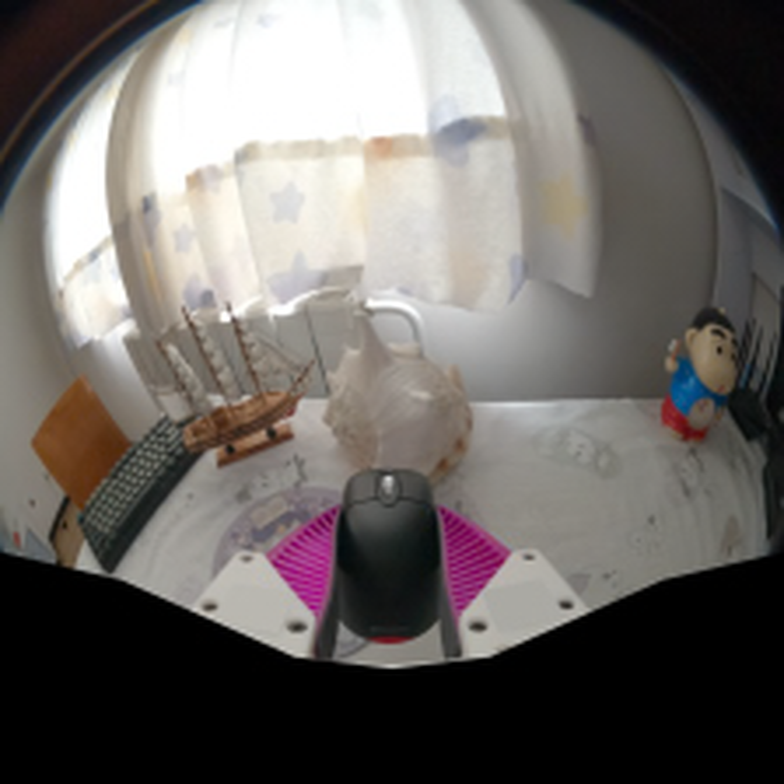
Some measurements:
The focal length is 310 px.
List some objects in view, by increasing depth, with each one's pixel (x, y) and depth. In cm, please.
1. large white seashell: [390, 407]; 31.1 cm
2. wooden model sailing ship: [243, 425]; 37.9 cm

